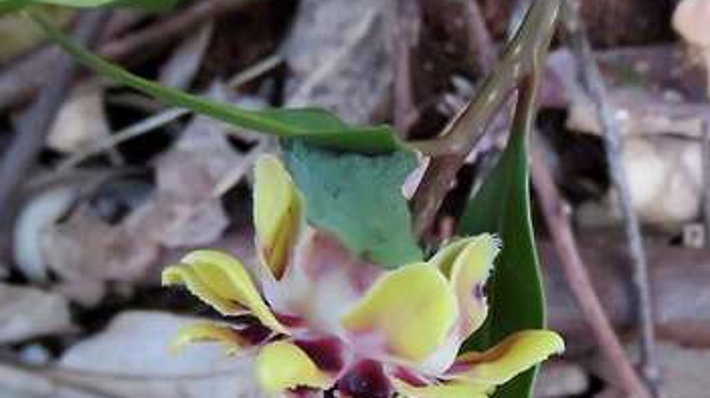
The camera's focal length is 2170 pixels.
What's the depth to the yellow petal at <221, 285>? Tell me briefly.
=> The camera sees the yellow petal at <221, 285> at a depth of 223 mm.
